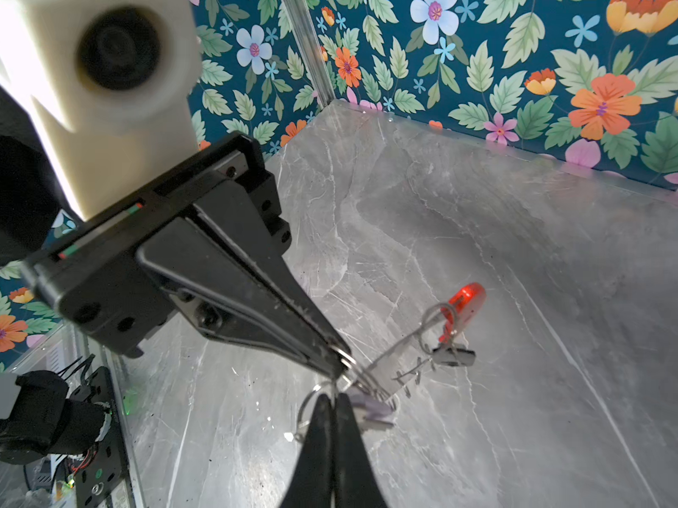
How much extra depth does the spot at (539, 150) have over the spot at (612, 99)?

Estimated 11.1 cm.

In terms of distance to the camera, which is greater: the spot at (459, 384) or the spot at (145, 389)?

It's the spot at (145, 389).

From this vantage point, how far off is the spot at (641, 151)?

Around 37.6 cm.

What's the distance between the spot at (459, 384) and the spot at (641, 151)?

It comes to 36.9 cm.

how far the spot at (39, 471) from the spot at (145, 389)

They're about 18.2 cm apart.

